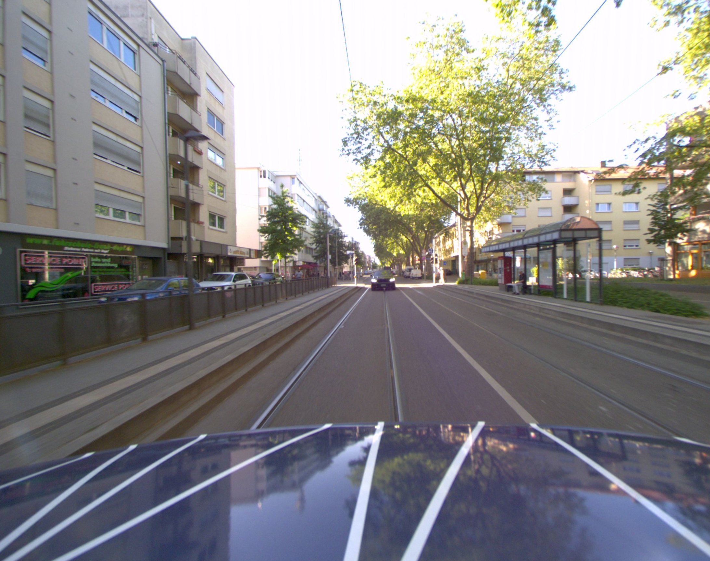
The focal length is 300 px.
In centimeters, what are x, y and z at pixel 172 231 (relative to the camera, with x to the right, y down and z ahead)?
(-1167, -314, 2027)

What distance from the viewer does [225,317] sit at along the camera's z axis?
904 cm

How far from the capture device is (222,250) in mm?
22671

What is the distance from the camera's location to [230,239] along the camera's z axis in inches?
1073

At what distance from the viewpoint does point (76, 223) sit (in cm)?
1422

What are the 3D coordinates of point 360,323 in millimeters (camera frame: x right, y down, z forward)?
(223, 1368, 9622)

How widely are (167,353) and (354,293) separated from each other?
49.8ft

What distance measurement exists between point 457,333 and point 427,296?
11.1 m

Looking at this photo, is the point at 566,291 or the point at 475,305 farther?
the point at 475,305

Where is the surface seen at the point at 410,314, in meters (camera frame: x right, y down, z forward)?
(2.12, 1.28, 11.06)

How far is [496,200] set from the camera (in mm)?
29993

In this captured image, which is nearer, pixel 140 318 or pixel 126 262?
pixel 140 318

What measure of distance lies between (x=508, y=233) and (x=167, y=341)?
45897 millimetres

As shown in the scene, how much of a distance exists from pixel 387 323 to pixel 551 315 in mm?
4910

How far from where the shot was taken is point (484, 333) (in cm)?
761

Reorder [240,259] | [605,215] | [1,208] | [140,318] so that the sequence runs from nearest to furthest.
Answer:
[140,318]
[1,208]
[240,259]
[605,215]

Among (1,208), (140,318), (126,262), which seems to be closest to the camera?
(140,318)

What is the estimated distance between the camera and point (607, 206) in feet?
131

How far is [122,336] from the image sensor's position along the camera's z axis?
18.6 feet

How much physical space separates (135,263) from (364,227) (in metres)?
34.8

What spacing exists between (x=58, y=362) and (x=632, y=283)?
2515cm

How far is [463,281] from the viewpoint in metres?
25.4

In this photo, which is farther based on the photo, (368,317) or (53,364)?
(368,317)
